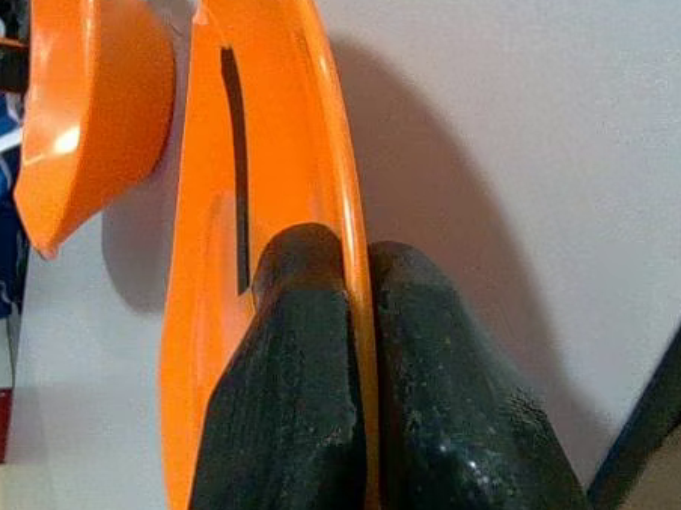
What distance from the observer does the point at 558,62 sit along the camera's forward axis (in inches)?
4.29

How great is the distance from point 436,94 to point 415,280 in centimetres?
6.7

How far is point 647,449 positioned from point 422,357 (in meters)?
0.056

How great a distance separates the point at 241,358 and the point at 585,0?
85 mm

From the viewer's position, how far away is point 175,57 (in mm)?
293

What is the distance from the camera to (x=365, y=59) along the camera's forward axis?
15.3 centimetres

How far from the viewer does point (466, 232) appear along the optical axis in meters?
0.126

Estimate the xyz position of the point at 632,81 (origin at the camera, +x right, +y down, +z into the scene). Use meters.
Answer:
(0.047, -0.028, 0.098)

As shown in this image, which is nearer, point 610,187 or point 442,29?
point 610,187

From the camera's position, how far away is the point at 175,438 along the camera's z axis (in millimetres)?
243

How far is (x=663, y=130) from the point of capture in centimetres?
9.5

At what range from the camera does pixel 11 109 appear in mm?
753

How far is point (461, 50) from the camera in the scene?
0.416ft

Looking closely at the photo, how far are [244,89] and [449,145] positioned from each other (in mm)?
84

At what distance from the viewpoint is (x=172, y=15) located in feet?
0.967

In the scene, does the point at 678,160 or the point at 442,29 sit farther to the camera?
the point at 442,29

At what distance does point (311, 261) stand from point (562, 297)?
5.0 cm

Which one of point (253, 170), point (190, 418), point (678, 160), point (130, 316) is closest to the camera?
point (678, 160)

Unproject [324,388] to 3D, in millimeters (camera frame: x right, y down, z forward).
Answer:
(-2, 13, 62)

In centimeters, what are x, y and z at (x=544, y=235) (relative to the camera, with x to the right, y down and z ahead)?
(3.6, -0.4, 11.0)

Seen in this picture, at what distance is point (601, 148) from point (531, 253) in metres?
0.022

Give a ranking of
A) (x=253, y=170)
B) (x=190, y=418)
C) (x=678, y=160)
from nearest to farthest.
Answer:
1. (x=678, y=160)
2. (x=253, y=170)
3. (x=190, y=418)

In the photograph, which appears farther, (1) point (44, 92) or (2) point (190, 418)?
(1) point (44, 92)
